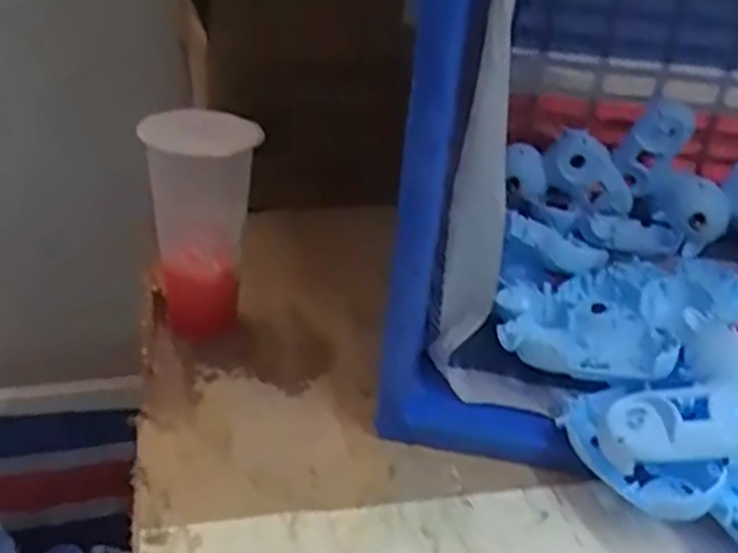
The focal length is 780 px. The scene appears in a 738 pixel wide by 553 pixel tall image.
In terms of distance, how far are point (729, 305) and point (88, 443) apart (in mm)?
828

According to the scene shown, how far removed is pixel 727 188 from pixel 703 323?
29.3cm

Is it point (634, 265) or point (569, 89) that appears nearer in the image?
point (634, 265)

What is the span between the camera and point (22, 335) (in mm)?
1102

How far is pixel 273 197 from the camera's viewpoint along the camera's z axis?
0.853 meters

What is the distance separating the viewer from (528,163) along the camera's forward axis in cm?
84.7

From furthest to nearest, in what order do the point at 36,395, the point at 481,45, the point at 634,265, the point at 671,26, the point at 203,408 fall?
the point at 36,395, the point at 671,26, the point at 634,265, the point at 203,408, the point at 481,45

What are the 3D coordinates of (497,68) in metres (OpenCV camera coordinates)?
(0.083, -0.134, 0.499)

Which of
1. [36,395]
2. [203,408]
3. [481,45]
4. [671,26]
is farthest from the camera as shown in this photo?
[36,395]

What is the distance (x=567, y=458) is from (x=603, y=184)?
1.203 ft

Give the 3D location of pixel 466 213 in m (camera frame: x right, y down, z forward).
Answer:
(0.070, -0.045, 0.557)

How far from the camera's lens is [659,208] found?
2.768 feet

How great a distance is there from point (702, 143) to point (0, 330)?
3.023 ft

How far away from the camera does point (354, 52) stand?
32.66 inches

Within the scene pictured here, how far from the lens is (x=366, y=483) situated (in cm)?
54.3

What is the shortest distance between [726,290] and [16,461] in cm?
91.4

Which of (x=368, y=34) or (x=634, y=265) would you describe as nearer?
(x=634, y=265)

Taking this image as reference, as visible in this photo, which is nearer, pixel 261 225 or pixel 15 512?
pixel 261 225

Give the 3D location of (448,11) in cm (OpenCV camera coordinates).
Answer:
(4.5, -14.9, 43.5)

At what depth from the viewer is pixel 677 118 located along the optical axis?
0.775 m

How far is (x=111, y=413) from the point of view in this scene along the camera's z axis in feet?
3.478

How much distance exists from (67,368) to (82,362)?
0.027m

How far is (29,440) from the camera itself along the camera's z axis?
1.053 m
